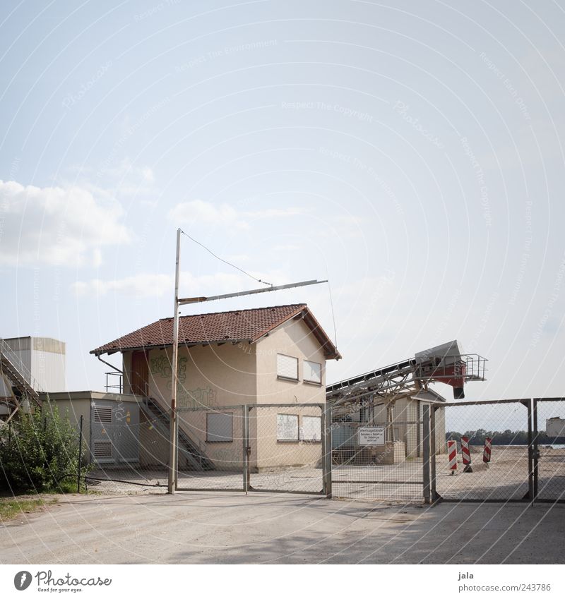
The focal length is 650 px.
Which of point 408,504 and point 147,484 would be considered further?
point 147,484

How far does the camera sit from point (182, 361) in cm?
2911

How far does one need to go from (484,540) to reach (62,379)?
29423 millimetres

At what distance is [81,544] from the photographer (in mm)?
9617

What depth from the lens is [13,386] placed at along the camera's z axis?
24406 millimetres

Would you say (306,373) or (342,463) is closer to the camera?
(342,463)

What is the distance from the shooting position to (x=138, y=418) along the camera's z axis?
91.1 feet

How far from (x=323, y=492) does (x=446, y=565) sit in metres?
7.48

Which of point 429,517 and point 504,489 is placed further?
point 504,489

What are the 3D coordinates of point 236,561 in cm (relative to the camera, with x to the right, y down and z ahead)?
(-59, 337, 834)

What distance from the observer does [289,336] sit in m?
30.2

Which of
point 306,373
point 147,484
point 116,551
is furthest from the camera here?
point 306,373

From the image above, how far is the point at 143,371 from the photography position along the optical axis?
29688mm

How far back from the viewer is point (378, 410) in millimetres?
33875

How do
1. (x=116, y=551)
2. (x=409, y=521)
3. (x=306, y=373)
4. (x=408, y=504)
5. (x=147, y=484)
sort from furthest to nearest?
(x=306, y=373) → (x=147, y=484) → (x=408, y=504) → (x=409, y=521) → (x=116, y=551)

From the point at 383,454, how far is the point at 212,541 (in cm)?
1828

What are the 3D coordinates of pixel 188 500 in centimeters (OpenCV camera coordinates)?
(-219, 467, 1509)

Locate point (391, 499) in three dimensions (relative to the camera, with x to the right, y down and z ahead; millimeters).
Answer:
(2383, 4380, 14219)

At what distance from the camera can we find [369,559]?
27.7 feet

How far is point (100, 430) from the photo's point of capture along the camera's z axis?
24.9 metres

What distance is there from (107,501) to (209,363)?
43.8ft

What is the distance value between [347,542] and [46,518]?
6315 millimetres

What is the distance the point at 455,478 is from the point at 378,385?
12.8 m
